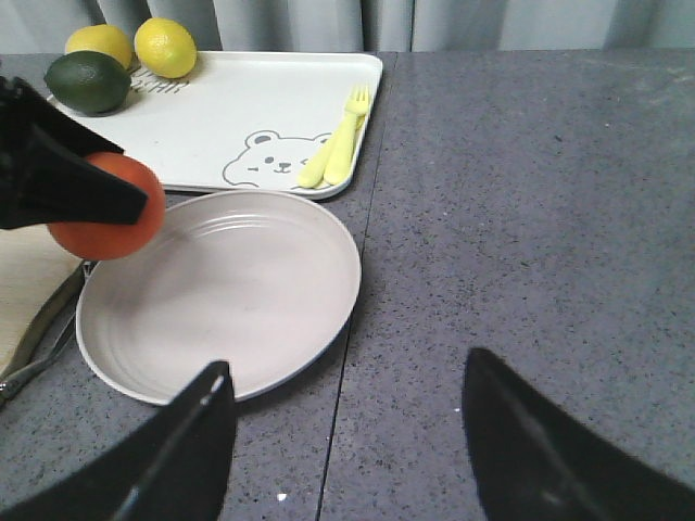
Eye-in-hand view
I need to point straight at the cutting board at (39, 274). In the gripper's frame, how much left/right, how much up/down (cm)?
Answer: Left 23.6 cm, then down 9.2 cm
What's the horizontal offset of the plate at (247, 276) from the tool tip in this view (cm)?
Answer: Left 7.6 cm
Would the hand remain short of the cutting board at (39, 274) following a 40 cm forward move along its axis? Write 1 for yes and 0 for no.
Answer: 0
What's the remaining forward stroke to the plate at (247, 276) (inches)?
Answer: 10.9 in
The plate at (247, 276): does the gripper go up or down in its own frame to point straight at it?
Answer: Down
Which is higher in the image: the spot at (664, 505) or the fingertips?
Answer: The fingertips
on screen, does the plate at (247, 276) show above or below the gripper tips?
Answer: Above
